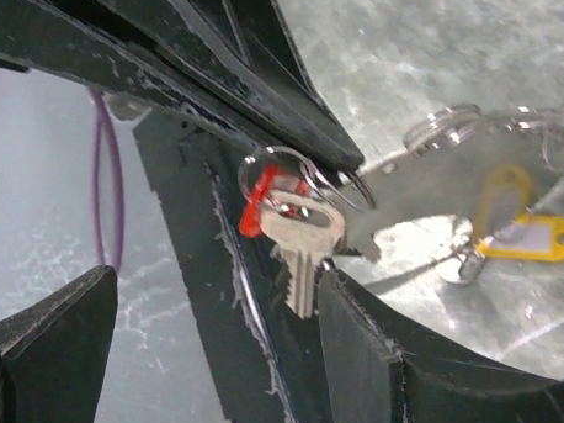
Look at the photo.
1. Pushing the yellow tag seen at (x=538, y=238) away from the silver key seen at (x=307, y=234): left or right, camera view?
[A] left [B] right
B
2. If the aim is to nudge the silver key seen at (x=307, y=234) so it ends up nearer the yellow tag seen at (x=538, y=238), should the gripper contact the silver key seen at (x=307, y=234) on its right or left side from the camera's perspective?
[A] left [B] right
A
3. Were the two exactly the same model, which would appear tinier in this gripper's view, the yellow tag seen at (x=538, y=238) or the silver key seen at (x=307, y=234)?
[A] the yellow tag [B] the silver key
A
